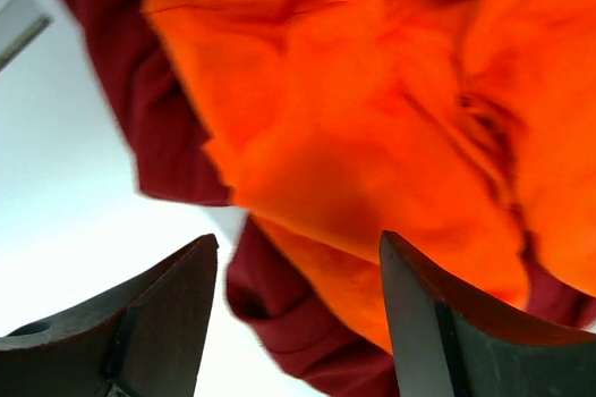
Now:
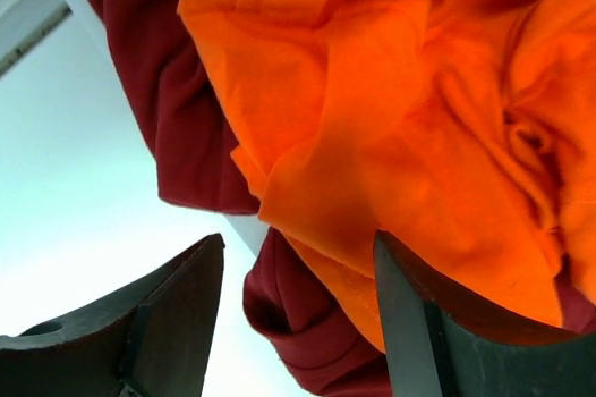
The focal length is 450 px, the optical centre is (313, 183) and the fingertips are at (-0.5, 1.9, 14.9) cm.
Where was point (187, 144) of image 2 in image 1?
[163, 138]
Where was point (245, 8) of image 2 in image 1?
[209, 5]
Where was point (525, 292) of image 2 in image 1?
[492, 268]
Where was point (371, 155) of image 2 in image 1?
[337, 140]
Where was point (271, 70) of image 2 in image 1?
[239, 63]
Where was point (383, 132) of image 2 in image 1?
[349, 119]
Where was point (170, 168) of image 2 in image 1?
[148, 162]
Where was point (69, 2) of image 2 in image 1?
[48, 11]
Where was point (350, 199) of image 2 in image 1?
[319, 181]
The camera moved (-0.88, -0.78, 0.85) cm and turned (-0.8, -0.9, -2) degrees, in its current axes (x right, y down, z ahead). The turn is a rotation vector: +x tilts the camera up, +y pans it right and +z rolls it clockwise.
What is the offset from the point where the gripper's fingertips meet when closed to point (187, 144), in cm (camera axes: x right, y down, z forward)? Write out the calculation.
In image 1: (163, 138)
Lens distortion: small
With the camera's turn undone = (163, 138) rotated by (0.8, 0.9, 2) degrees = (172, 127)
Shift in y = 127 − 144 = -17 px
Pixels from centre = 127 − 183 = -56 px
Depth = (focal length × move down − pixels from centre × move ahead) ÷ shift = (450 × (-0.78) − (-56) × 0.85) ÷ (-17) = (-351 − (-47.6)) ÷ (-17) = -303.4 ÷ (-17) = 17.8 cm
Right of the camera = (x − centre x) × depth ÷ focal length = (187 − 313) × 17.8 ÷ 450 = -5.0 cm
Down from the camera = (y − centre y) × depth ÷ focal length = (144 − 183) × 17.8 ÷ 450 = -1.5 cm
From the fingertips = (right, down, depth) − fingertips = (-5.0, -1.5, 17.8) − (-0.5, 1.9, 14.9) = (-4.5, -3.4, 2.9) cm
Between the fingers? no
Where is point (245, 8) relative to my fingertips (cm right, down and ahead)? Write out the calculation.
In image 1: (209, 5)
Lens distortion: small
With the camera's turn undone = (209, 5) rotated by (0.8, 0.9, 2) degrees = (222, -5)
Shift in x = 222 − 245 = -23 px
Pixels from centre = 222 − 313 = -91 px
Depth = (focal length × move right − pixels from centre × move ahead) ÷ shift = (450 × (-0.88) − (-91) × 0.85) ÷ (-23) = (-396 − (-77.35)) ÷ (-23) = -318.65 ÷ (-23) = 13.9 cm
Right of the camera = (x − centre x) × depth ÷ focal length = (245 − 313) × 13.9 ÷ 450 = -2.1 cm
Down from the camera = (y − centre y) × depth ÷ focal length = (8 − 183) × 13.9 ÷ 450 = -5.4 cm
From the fingertips = (right, down, depth) − fingertips = (-2.1, -5.4, 13.9) − (-0.5, 1.9, 14.9) = (-1.6, -7.3, -1.0) cm
Between the fingers? no
